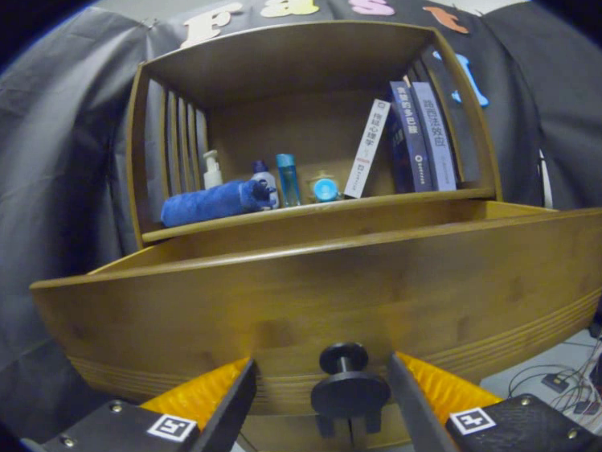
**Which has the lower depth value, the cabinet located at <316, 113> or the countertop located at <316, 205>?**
the countertop

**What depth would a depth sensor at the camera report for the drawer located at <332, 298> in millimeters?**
123 millimeters

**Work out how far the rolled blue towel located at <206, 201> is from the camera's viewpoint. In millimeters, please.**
385 millimeters

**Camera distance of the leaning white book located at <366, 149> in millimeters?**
496 millimeters

